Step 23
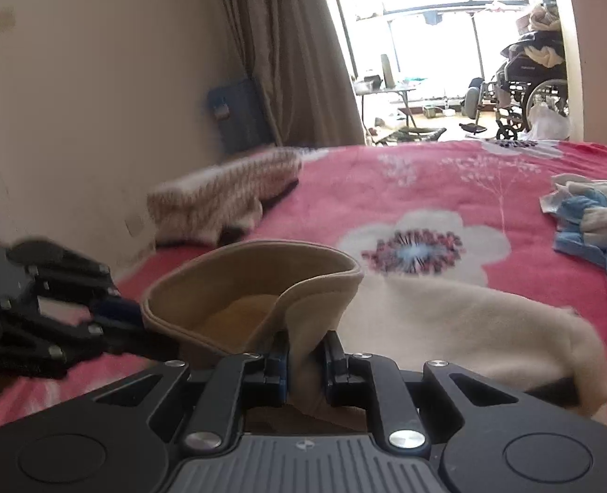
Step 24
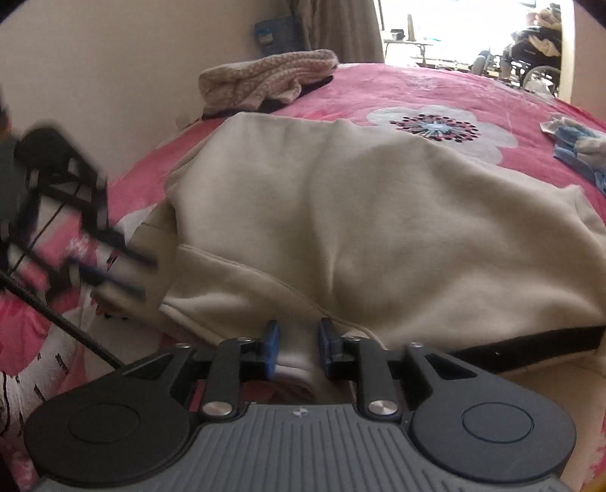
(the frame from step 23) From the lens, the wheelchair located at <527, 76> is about 1.57 meters away.
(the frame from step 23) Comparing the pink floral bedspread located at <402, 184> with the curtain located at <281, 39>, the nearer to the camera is the pink floral bedspread.
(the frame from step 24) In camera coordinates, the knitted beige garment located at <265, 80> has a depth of 0.49 meters.
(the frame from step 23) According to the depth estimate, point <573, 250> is 0.36 meters from the camera.
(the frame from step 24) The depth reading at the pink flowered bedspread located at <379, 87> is 0.53 meters.
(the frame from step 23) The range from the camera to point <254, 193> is 0.65 meters.
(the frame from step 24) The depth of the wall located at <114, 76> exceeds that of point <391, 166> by 0.63 meters.
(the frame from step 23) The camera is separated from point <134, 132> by 1.37 meters.
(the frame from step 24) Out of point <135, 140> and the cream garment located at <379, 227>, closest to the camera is the cream garment located at <379, 227>.
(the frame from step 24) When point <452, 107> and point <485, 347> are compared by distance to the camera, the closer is point <485, 347>.
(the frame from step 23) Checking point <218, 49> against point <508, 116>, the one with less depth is point <218, 49>.
